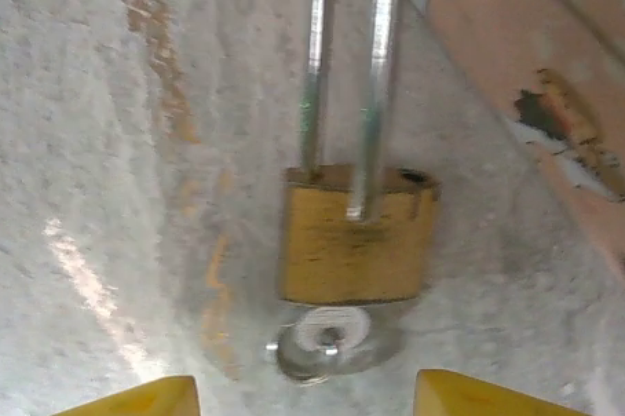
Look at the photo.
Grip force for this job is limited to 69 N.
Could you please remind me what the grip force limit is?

69 N

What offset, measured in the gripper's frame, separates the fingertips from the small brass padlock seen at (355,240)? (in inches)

Right: 0.4 inches, up: 0.9 inches, forward: 0.7 inches

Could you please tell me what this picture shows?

A brass-coloured padlock with a long metal shackle and what looks like a key at its base lies on a worn grey surface, with two yellow gripper tips at the bottom edge.

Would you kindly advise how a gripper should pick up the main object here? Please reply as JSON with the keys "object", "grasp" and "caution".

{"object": "padlock", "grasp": "close the fingers on opposite sides of the body", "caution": "avoid knocking or bending the metal piece at its base"}

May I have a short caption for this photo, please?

A worn padlock on a scuffed grey surface.

